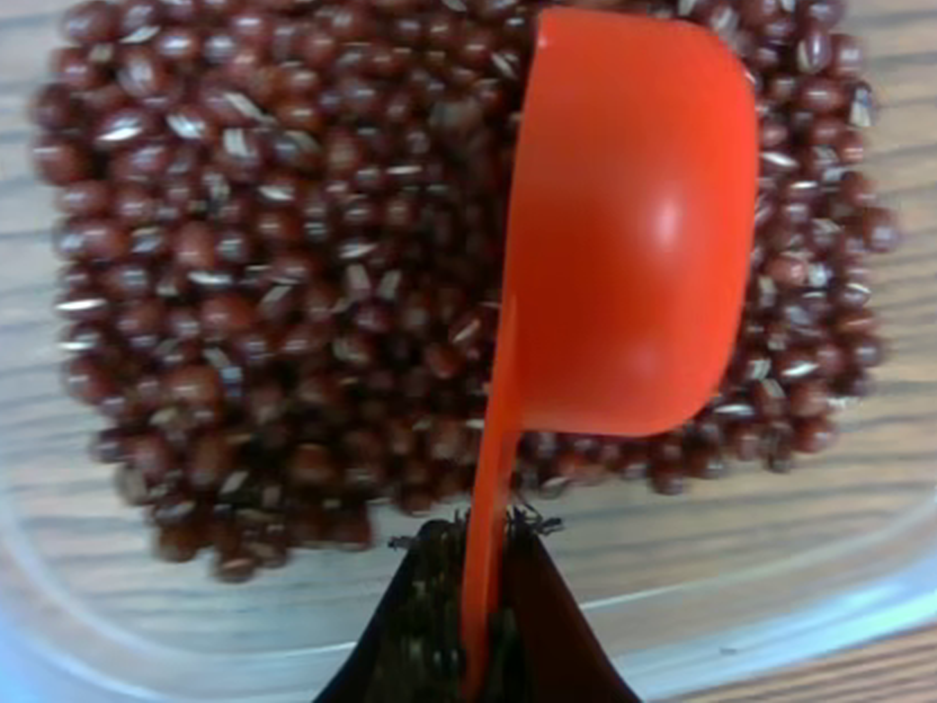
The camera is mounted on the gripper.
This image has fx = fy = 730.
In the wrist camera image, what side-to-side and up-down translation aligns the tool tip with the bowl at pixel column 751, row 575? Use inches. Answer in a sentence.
I'd say 2.5 inches right and 2.7 inches down.
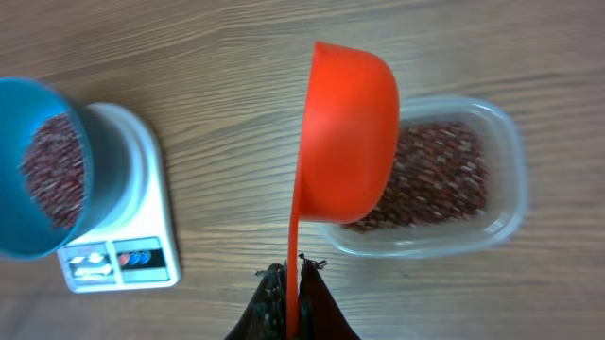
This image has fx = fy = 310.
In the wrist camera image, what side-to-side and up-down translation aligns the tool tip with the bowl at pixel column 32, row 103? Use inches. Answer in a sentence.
I'd say 10.9 inches left and 0.1 inches up.
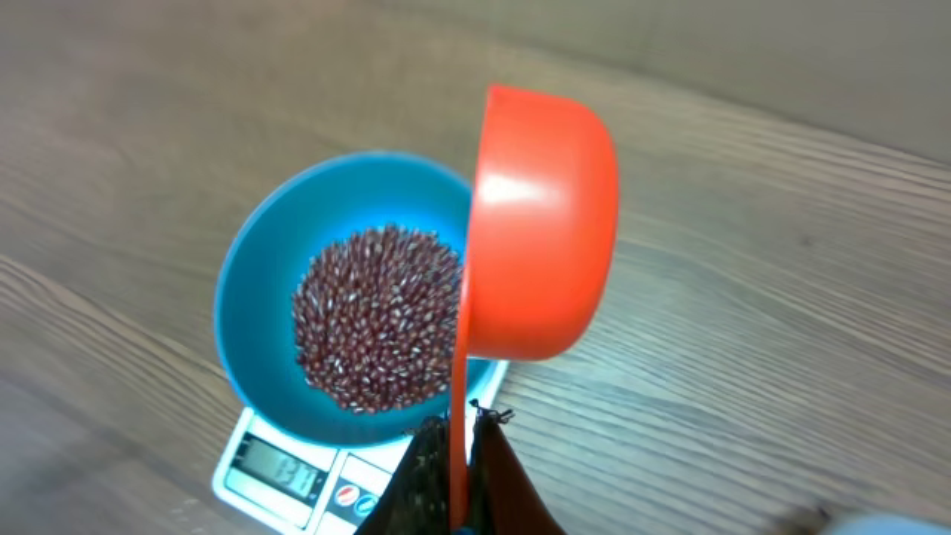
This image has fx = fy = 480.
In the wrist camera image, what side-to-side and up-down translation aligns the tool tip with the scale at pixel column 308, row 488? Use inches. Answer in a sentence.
I'd say 4.2 inches left and 7.4 inches down.
